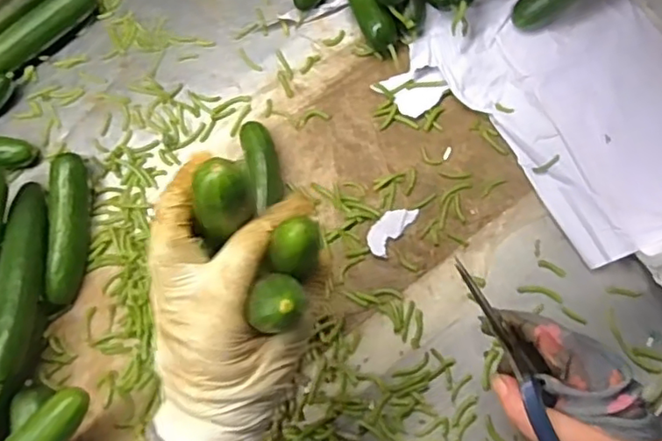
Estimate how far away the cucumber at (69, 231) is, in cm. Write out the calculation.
Endpoints: (71, 152), (65, 307)
Actual size ≈ 12.5 cm
Apparent size = sqrt((71 - 65)^2 + (307 - 152)^2) = 155 px
Focal length ≈ 590 px
Distance from the camera = focal length * actual size / apparent size = 590 * 12.5 / 155 = 47.6 cm
